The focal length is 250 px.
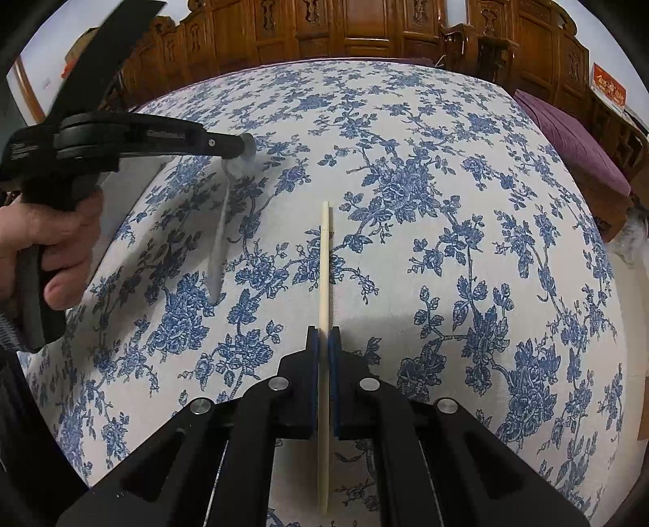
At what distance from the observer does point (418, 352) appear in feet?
0.404

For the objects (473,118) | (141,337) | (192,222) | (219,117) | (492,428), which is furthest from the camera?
(219,117)

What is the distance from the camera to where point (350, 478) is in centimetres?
9.4

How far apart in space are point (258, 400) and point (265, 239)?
0.403 feet

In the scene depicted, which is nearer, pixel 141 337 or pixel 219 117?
pixel 141 337

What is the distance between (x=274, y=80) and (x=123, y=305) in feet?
1.539

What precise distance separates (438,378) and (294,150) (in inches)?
8.95

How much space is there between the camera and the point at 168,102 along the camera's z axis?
1.569ft

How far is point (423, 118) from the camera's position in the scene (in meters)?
0.241

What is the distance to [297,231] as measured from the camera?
0.566 feet

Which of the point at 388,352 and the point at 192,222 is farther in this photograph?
the point at 192,222

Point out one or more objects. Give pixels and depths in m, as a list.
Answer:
- cream chopstick (324, 264): 0.153 m
- thin silvery utensil (221, 226): 0.186 m

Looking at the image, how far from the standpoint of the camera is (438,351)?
12.1 cm

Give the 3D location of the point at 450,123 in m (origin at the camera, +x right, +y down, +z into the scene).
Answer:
(0.154, -0.181, 0.234)

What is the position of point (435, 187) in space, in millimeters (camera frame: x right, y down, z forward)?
(92, -71, 181)

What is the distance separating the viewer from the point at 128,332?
14.9cm

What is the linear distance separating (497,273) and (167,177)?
34.3 centimetres

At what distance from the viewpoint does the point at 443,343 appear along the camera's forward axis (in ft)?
0.405
